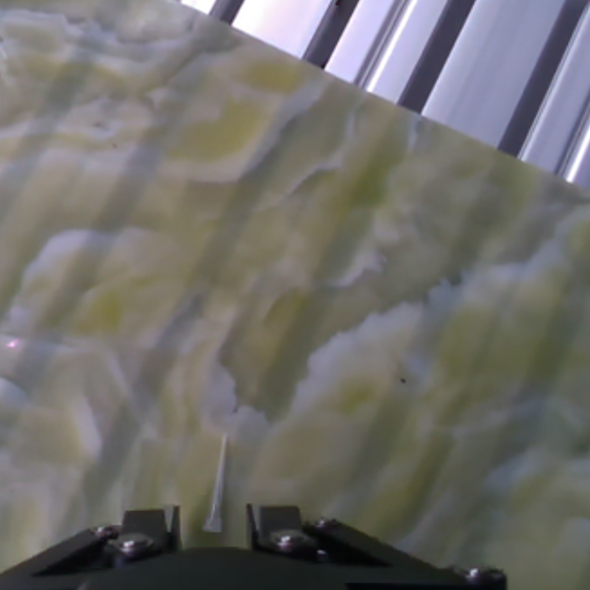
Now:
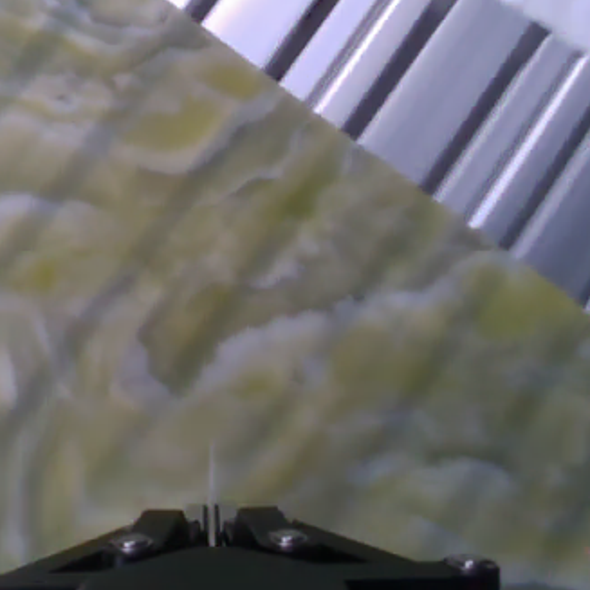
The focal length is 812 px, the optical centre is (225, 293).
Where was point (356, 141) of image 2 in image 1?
[418, 113]
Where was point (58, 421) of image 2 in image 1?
[149, 465]
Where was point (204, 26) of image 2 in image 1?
[234, 25]
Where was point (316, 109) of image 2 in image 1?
[368, 87]
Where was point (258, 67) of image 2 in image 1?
[297, 57]
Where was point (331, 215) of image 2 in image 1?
[406, 196]
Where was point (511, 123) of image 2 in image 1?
[589, 63]
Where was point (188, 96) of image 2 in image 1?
[231, 100]
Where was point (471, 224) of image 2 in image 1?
[566, 179]
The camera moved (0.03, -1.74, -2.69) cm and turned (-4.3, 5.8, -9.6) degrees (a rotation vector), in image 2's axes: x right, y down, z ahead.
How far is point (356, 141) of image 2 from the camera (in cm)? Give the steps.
In image 1: (418, 113)
Lens distortion: small
With the camera's turn undone = (418, 113) rotated by (4.3, -5.8, 9.6) degrees = (368, 81)
Disparity in y = 81 - 141 = -60 px
Pixels from centre = 81 - 293 = -212 px
Depth = (focal length * move down - pixels from centre * move ahead) / disparity = (812 * (-1.74) - (-212) * (-2.69)) / (-60) = (-1412.88 - 570.28) / (-60) = -1983.16 / (-60) = 33.1 cm
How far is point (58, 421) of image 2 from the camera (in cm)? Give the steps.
In image 1: (149, 465)
Lens distortion: small
With the camera's turn undone = (149, 465) rotated by (4.3, -5.8, 9.6) degrees = (44, 383)
Disparity in y = 383 - 421 = -38 px
Pixels from centre = 383 - 293 = 90 px
Depth = (focal length * move down - pixels from centre * move ahead) / disparity = (812 * (-1.74) - 90 * (-2.69)) / (-38) = (-1412.88 - (-242.1)) / (-38) = -1170.78 / (-38) = 30.8 cm
